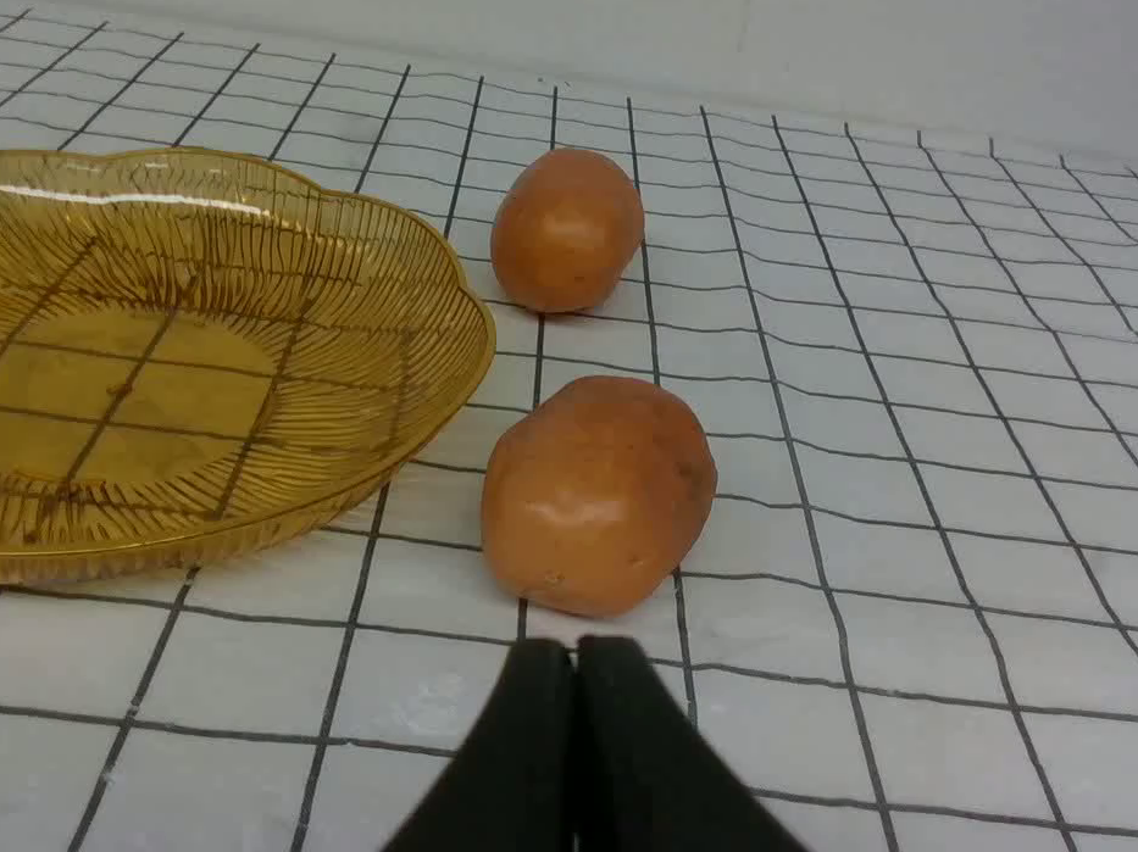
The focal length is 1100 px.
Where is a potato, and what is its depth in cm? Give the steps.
Pixel: (599, 484)
Edges: (564, 611), (629, 378)
Size in pixels = √((629 - 564)² + (611 - 378)²) = 242 px
Physical size ≈ 7.0 cm
Distance = focal length · physical size / size in pixels = 1100 · 7.0 / 242 = 31.8 cm
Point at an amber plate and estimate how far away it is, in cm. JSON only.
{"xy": [101, 362], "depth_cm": 40.1}
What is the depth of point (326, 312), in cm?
44.1
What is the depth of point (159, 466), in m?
0.359
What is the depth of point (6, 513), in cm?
33.0
